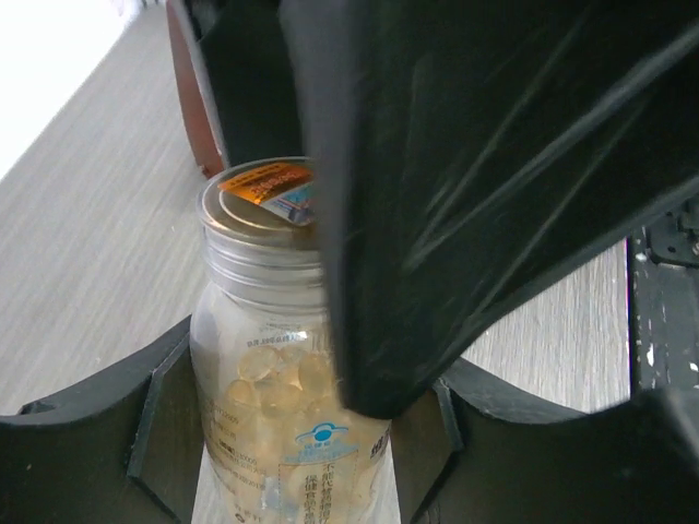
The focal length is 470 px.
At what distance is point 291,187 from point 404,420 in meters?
0.059

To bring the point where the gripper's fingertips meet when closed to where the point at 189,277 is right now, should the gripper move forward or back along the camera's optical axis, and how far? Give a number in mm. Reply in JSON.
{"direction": "forward", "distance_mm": 309}

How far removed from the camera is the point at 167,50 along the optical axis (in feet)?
2.227

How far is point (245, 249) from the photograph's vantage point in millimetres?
83

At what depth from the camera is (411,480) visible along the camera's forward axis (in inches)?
4.16

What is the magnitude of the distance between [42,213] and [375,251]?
58.2 cm

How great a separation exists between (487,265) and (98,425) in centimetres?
5.8

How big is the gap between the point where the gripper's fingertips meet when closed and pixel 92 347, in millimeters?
357

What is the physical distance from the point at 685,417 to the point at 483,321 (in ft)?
0.139

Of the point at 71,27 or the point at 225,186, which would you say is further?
the point at 71,27

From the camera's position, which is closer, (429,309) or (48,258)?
(429,309)

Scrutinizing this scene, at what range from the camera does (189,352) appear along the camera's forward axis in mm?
107

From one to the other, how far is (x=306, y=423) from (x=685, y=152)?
0.079 meters

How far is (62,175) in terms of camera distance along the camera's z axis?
54.8cm

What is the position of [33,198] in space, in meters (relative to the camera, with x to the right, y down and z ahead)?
(-0.381, -0.077, 0.531)

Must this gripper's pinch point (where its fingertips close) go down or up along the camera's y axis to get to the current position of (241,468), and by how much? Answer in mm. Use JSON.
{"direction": "down", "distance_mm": 29}

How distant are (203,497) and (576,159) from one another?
371 millimetres

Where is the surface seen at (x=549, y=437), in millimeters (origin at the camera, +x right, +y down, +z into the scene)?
(20, 18, 49)

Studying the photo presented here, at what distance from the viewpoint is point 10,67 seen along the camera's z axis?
1.854ft

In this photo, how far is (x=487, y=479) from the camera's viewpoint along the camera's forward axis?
0.065 metres

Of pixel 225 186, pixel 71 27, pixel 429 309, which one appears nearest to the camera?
pixel 429 309

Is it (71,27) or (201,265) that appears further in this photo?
(71,27)

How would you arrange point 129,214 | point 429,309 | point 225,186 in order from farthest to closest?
point 129,214 → point 225,186 → point 429,309

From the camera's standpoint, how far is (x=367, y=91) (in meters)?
0.049

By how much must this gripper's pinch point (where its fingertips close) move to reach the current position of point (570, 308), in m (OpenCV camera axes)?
(0.204, 0.021, 0.270)

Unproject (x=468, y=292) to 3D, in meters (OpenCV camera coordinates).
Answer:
(0.018, 0.005, 0.073)

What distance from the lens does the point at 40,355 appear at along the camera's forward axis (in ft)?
1.371
